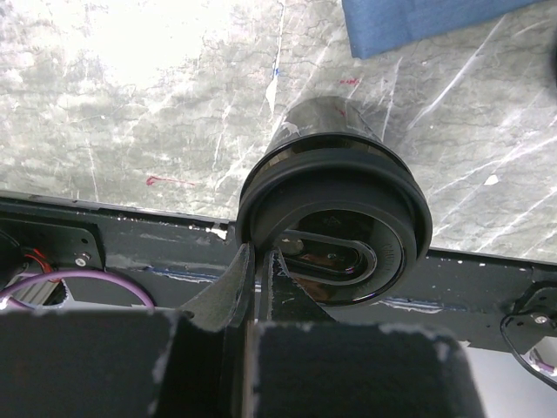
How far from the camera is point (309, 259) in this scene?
155mm

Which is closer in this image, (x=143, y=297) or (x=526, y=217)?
(x=526, y=217)

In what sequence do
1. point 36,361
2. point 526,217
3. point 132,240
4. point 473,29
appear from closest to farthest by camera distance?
point 36,361
point 473,29
point 526,217
point 132,240

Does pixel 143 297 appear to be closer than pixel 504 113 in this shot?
No

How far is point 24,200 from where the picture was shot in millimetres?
310

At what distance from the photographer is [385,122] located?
238 millimetres

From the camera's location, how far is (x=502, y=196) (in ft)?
0.874

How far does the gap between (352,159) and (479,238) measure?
0.732 ft

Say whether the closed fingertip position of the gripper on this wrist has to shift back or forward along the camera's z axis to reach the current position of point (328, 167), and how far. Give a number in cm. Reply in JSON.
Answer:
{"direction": "back", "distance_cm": 2.0}

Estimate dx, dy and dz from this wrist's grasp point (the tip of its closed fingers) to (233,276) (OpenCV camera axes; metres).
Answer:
(-0.007, 0.002, -0.045)

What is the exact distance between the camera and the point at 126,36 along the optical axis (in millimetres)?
217

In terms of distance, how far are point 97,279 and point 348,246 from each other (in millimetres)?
307

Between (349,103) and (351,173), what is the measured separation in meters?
0.117

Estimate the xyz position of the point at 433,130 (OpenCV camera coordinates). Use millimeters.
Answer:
(110, -57, 239)

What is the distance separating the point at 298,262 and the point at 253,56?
140mm

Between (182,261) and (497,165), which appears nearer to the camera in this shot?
(497,165)

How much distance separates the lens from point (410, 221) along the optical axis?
0.136 metres

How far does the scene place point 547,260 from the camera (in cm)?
30.2

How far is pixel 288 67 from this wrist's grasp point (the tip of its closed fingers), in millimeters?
133

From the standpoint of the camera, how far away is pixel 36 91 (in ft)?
0.798

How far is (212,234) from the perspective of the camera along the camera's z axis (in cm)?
31.1

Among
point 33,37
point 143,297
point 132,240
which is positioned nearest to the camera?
point 33,37

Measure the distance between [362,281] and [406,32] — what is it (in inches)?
5.65

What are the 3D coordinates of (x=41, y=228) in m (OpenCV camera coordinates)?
(-0.218, 0.016, 0.311)

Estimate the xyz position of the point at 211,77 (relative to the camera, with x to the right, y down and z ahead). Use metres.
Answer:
(-0.044, -0.090, 0.228)

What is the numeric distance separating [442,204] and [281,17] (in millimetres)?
186

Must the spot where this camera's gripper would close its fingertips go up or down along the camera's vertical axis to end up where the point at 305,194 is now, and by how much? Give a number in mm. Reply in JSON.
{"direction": "up", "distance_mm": 24}
